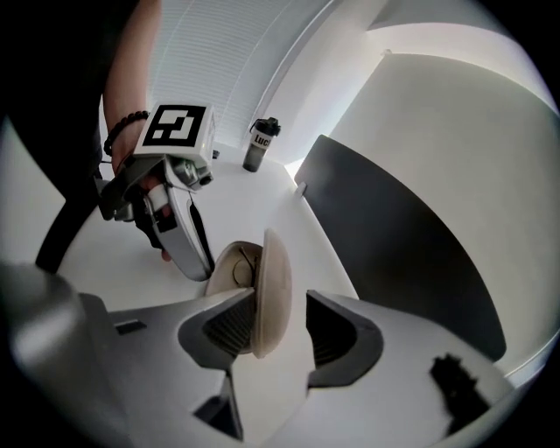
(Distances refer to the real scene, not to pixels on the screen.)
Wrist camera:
* **range the point at (367, 250) to the point at (194, 220):** 338 mm.
* **the point at (213, 209) depth from viewpoint:** 289 mm.
* **dark bottle position in the image:** (260, 143)
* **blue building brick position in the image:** Not in this picture.
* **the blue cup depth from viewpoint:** Blue cup not found.
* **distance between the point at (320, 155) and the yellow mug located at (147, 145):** Not visible.
